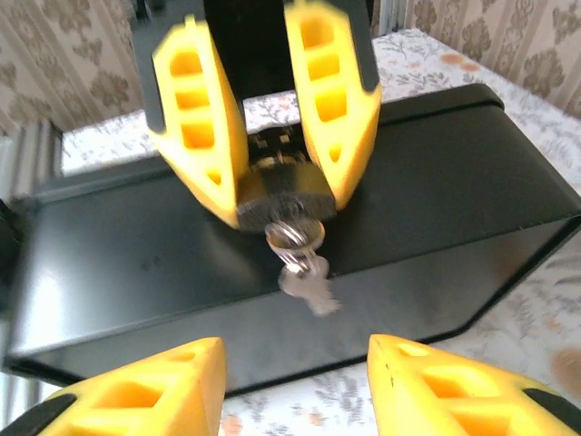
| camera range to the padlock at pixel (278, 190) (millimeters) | 110 |
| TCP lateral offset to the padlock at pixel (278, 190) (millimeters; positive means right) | -6 |
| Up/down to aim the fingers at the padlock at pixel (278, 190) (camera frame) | up |
